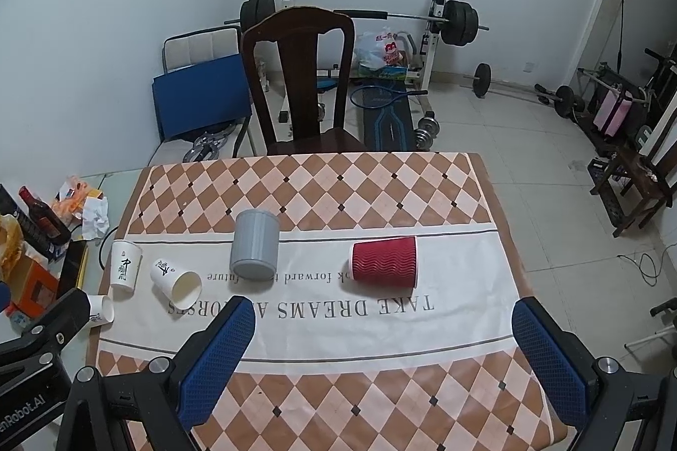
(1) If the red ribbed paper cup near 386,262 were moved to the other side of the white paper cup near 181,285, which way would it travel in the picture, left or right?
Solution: Left.
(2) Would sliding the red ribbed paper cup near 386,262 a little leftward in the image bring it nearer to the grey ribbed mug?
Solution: Yes.
